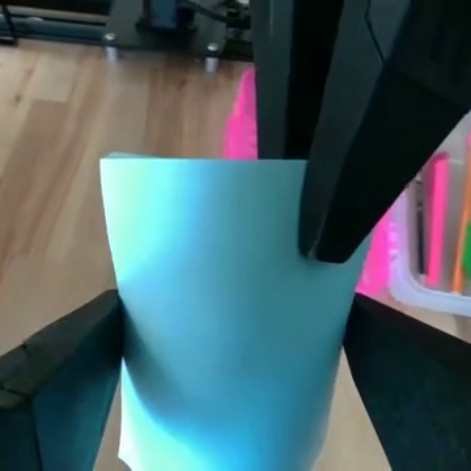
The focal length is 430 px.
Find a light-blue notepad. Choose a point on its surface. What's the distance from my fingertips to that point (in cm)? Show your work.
Where the fingertips would meet: at (242, 313), depth ≈ 11.0 cm
Light-blue notepad: at (236, 306), depth ≈ 8.3 cm
Ahead = object depth - fingertip depth = 8.3 - 11.0 = -2.7 cm
Right of the fingertips ≈ -0.4 cm
Down from the fingertips ≈ -0.6 cm
Straight-line distance = √(ahead² + right² + down²) = √((-2.7)² + (-0.4)² + (-0.6)²) = 2.8 cm
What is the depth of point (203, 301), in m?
0.084
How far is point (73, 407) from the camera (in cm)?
7.3
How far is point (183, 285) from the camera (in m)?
0.084
